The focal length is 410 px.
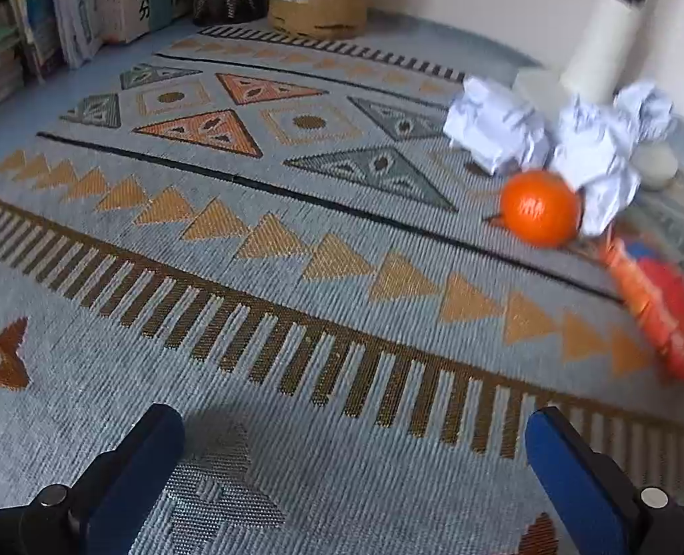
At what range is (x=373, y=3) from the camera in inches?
14.06

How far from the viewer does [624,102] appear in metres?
0.242

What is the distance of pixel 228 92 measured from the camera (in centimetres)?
24.4

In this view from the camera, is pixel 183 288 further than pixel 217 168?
No

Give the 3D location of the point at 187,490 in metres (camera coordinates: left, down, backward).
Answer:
(0.045, 0.061, -0.100)

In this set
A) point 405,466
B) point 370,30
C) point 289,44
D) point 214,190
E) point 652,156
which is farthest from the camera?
point 370,30

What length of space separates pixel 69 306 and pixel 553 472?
0.561 ft

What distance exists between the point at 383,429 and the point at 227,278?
79 mm

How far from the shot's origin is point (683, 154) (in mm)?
297

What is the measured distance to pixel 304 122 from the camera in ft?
0.735

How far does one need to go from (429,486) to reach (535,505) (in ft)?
0.120

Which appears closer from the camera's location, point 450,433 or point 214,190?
point 450,433

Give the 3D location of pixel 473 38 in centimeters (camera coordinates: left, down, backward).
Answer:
(-13.1, -24.3, -34.9)

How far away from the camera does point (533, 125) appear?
0.185m

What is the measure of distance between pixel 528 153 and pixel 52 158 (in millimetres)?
265

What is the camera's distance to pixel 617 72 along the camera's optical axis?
0.841 feet

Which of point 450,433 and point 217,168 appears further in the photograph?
point 217,168

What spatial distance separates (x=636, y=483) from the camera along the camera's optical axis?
0.107m

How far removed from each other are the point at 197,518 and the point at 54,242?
135 mm

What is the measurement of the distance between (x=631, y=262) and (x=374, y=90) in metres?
0.197

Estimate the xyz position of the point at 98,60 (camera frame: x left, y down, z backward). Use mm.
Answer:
(223, -200, -287)

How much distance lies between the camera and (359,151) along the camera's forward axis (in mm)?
209

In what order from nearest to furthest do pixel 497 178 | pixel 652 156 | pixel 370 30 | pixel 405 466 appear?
pixel 405 466 < pixel 497 178 < pixel 652 156 < pixel 370 30
